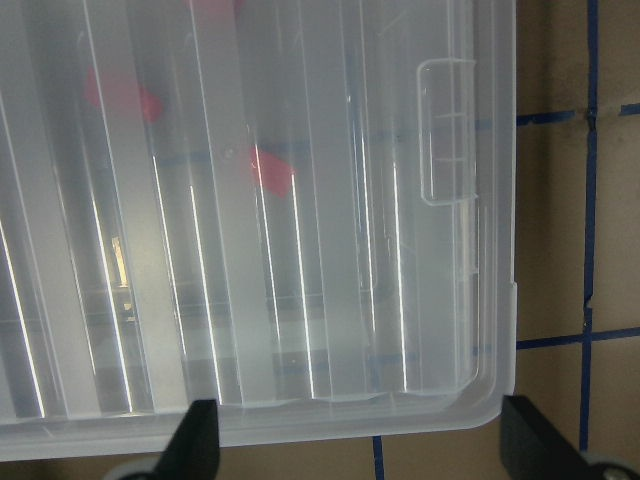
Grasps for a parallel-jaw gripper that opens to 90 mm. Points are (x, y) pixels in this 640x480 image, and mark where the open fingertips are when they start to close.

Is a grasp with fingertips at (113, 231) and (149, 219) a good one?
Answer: No

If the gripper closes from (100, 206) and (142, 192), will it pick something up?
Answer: Yes

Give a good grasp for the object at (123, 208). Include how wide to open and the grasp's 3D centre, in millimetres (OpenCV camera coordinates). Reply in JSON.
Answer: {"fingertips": [[102, 204], [139, 192]], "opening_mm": 28, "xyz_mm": [-152, -28, 344]}

